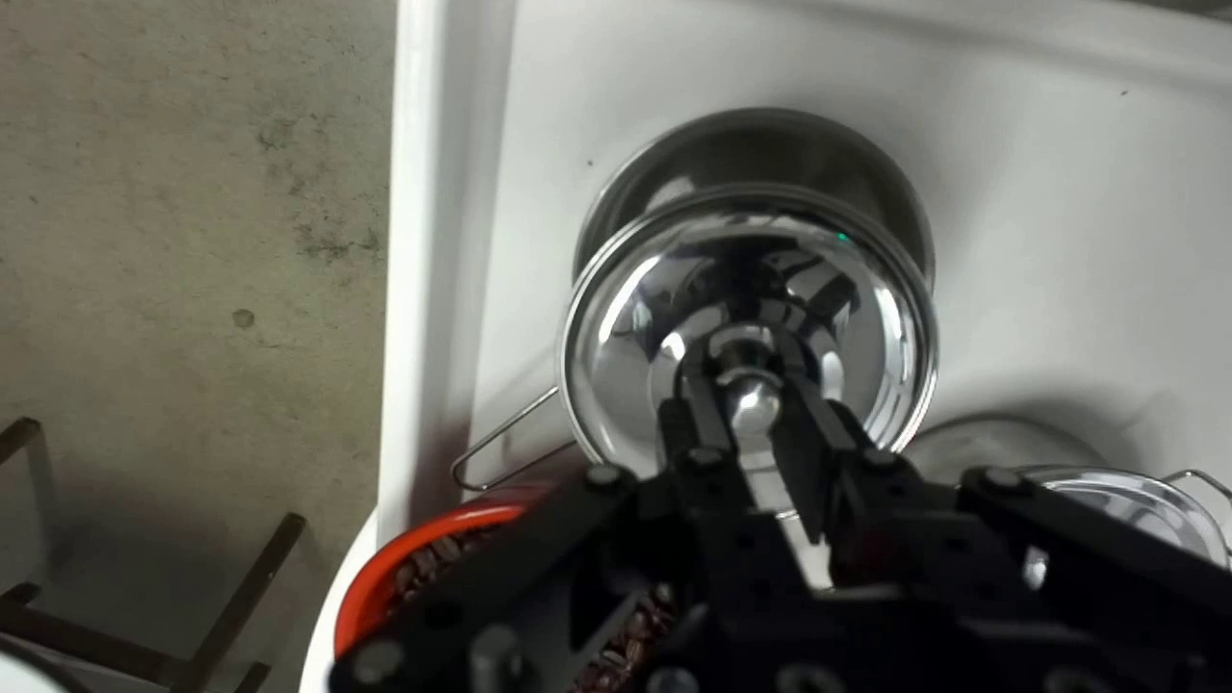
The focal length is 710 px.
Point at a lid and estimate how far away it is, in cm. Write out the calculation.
Position in the image: (746, 253)
Edges: (562, 345), (930, 305)
Apparent span = √((930 − 562)² + (345 − 305)²) = 370 px
True span ≈ 9.2 cm
Distance = focal length × true span ÷ apparent span = 710 × 9.2 ÷ 370 = 17.7 cm
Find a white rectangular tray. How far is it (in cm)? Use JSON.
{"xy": [1041, 104], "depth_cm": 18.9}
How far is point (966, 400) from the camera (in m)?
0.229
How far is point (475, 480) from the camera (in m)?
0.260
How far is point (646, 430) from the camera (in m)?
0.189
